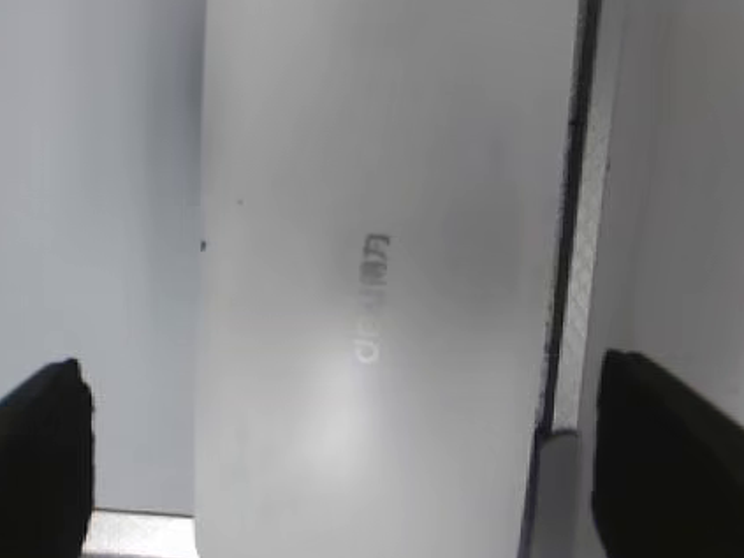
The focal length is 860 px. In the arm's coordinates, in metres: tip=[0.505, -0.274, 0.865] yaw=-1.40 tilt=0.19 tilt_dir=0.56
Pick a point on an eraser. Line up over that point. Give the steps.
Eraser: pixel (380, 256)
Going straight down, the gripper lands at: (350, 332)
Gap right in the image ≈ 0.006 m
Gap up in the image ≈ 0.014 m
Image right, in the arm's axes = (cos(yaw), sin(yaw)) = (cos(-1.40), sin(-1.40)) = (0.170, -0.985)
Image up, in the arm's axes = (-sin(yaw), cos(yaw)) = (0.985, 0.170)
Move = gap right × image right + gap up × image up = 0.006 × (0.170, -0.985) + 0.014 × (0.985, 0.170) = (0.015, -0.004) m
Target = tip + move = (0.505, -0.274) + (0.015, -0.004) = (0.520, -0.278) m
Distance to move = √(0.015² + (-0.004)²) = 0.016 m
Lined up to begin with (within 0.02 m)? 0.016 < 0.02, so yes
